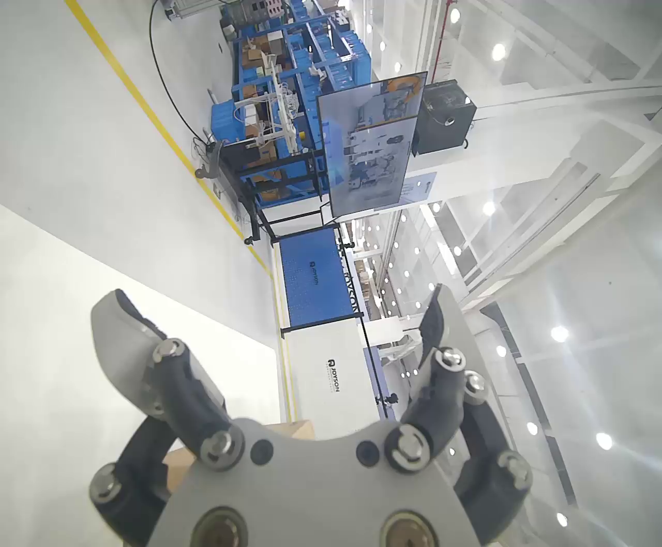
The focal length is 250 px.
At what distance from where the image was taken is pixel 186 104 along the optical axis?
78.23 inches

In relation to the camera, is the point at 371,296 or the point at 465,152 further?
the point at 371,296

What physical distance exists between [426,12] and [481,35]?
0.929 m

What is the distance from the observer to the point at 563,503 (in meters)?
3.756

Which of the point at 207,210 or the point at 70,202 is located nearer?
the point at 70,202

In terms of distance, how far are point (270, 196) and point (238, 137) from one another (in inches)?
30.21

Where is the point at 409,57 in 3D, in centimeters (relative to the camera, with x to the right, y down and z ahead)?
(169.4, -399.4, 427.0)

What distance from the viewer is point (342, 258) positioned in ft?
11.853

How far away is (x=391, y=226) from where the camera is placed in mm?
6038

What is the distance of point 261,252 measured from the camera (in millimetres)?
3248

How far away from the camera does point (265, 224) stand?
3.360 meters

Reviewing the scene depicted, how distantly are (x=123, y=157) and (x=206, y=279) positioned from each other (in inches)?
33.76

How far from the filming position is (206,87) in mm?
2496

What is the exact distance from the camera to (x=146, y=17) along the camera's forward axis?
1549 mm

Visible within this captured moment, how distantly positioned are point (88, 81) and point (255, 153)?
1.392 metres

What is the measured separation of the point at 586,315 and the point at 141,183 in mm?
5762

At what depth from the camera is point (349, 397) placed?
9.562 ft

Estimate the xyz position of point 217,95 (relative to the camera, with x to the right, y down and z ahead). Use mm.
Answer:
(-1156, -2134, 2803)

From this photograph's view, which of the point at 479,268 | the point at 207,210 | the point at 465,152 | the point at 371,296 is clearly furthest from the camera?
the point at 371,296

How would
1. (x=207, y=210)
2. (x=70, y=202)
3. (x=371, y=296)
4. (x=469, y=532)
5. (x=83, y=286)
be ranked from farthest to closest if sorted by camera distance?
(x=371, y=296) → (x=207, y=210) → (x=70, y=202) → (x=83, y=286) → (x=469, y=532)

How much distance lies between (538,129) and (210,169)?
12.123 feet

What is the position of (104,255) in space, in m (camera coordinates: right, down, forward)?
(-0.874, -0.095, 0.986)

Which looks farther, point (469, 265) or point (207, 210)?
point (469, 265)
